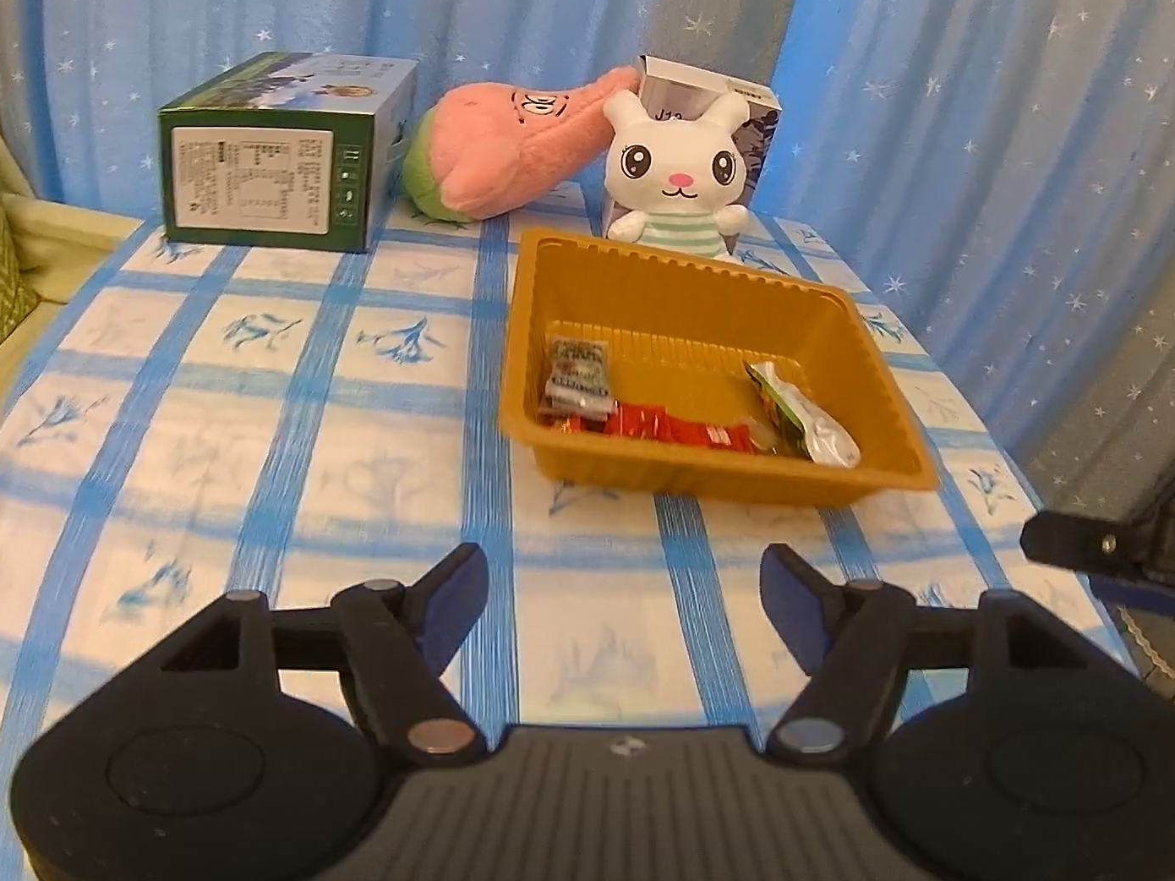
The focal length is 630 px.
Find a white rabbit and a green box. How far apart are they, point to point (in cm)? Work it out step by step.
White rabbit: at (678, 174), depth: about 49.9 cm
Green box: at (288, 151), depth: about 43.0 cm
Offset across the image: about 31.7 cm
Depth offset = 49.9 - 43.0 = 6.9 cm
Total distance = sqrt(offset across the image^2 + depth offset^2) = sqrt(31.7^2 + 6.9^2) = 32.4 cm
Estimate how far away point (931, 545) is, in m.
0.406
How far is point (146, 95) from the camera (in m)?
0.746
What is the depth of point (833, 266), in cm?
73.1
